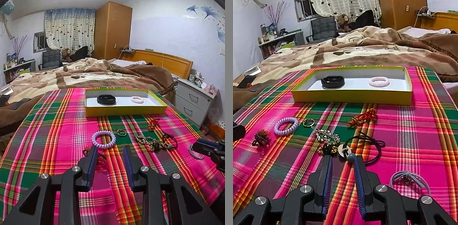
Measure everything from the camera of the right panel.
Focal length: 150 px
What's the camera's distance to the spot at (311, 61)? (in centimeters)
91.6 cm.
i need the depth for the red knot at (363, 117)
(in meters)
0.268 m.
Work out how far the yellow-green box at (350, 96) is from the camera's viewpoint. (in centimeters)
31.5 cm.
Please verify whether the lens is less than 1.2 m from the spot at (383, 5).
No.
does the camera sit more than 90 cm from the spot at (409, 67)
No.
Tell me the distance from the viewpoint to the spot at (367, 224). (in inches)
4.8 in.
